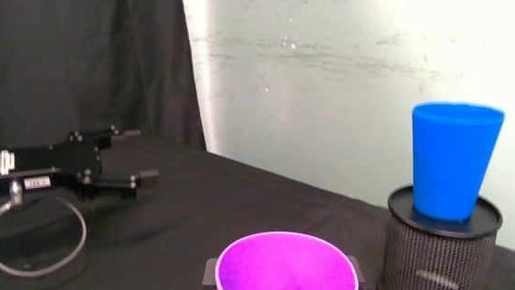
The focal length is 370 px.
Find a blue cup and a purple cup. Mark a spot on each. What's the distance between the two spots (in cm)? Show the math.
Blue cup: pixel (454, 134), depth: about 25.1 cm
Purple cup: pixel (287, 285), depth: about 16.5 cm
Difference in the image plane: about 14.3 cm
Depth difference = 25.1 - 16.5 = 8.6 cm
Distance = sqrt(difference in the image plane^2 + depth difference^2) = sqrt(14.3^2 + 8.6^2) = 16.7 cm
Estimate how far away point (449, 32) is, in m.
0.639
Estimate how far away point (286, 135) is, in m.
0.961
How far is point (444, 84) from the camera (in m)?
0.669
